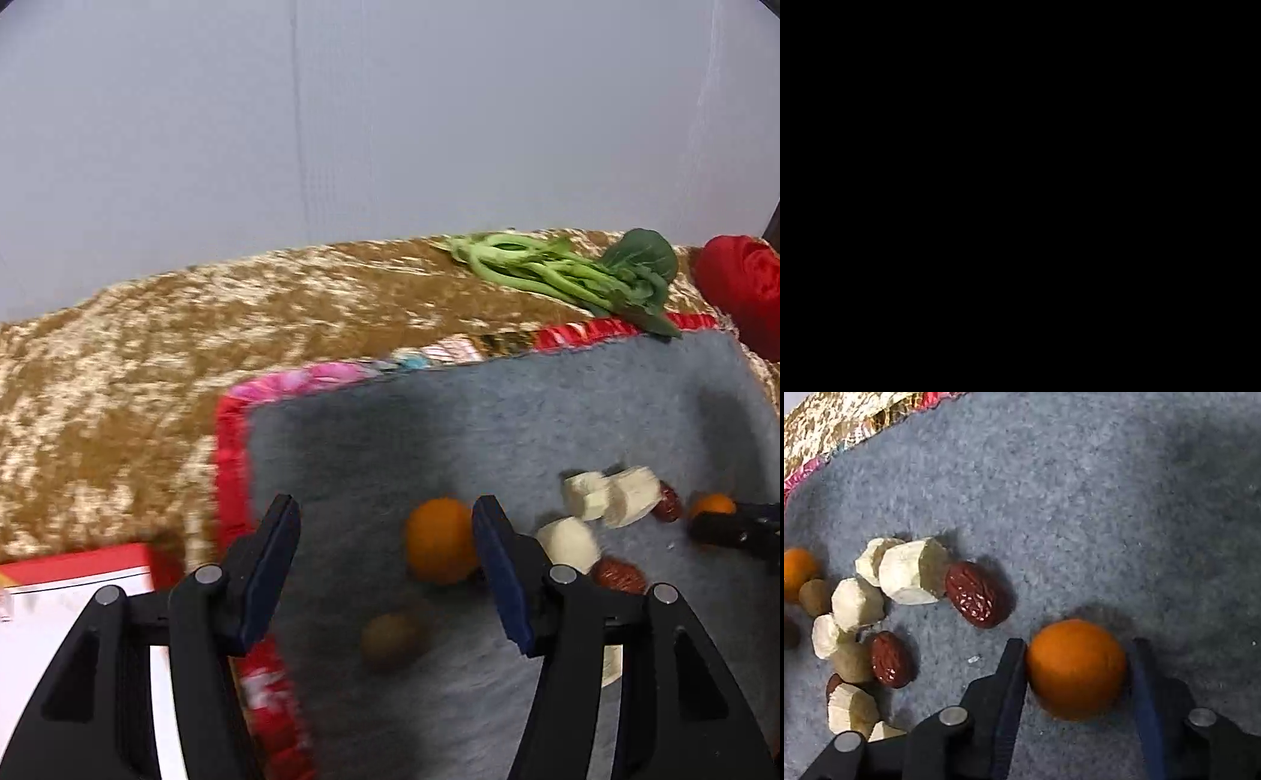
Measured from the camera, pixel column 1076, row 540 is 0.127 metres away.
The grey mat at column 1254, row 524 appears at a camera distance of 0.097 metres.
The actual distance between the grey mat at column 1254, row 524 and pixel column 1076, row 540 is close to 0.063 metres.
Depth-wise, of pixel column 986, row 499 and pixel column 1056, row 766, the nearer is pixel column 1056, row 766.
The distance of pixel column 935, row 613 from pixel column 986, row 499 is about 0.054 metres.
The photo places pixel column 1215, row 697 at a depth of 0.097 metres.
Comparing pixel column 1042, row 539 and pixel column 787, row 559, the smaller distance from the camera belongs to pixel column 1042, row 539.
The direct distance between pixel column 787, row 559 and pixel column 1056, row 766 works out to 0.185 metres.
